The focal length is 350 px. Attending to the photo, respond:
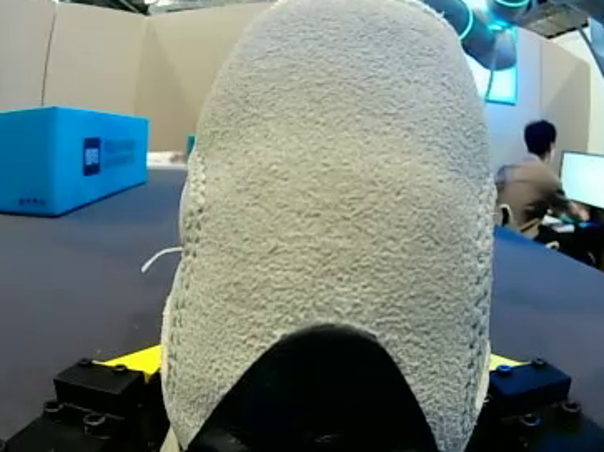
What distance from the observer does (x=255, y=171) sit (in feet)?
0.23

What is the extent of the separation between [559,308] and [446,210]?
0.23 meters

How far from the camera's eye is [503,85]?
4.880ft

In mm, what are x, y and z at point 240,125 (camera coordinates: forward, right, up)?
(73, -13, 22)

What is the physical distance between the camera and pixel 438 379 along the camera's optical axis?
0.06m

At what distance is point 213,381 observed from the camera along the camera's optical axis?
0.06m

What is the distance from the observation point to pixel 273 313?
0.213ft

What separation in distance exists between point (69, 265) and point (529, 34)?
9.461 feet

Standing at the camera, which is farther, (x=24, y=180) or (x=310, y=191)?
(x=24, y=180)

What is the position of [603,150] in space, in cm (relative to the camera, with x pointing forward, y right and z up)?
(201.8, 242.7, 58.3)

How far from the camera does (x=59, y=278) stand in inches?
8.49

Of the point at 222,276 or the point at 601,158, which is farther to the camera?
the point at 601,158

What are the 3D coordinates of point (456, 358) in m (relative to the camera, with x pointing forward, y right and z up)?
(0.063, 0.031, -0.027)

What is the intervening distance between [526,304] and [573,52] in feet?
12.35

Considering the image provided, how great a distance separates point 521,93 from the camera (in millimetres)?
1967

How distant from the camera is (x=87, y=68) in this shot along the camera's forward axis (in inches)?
81.61

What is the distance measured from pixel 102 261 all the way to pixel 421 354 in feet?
0.90

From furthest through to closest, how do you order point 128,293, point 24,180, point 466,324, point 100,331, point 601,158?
point 601,158
point 24,180
point 128,293
point 100,331
point 466,324

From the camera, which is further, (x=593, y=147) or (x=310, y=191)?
(x=593, y=147)

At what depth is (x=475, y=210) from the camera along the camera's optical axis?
0.07m

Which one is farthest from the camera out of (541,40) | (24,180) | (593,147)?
(593,147)

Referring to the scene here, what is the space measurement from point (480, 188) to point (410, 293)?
30 mm

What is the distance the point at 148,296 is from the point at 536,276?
0.33 m
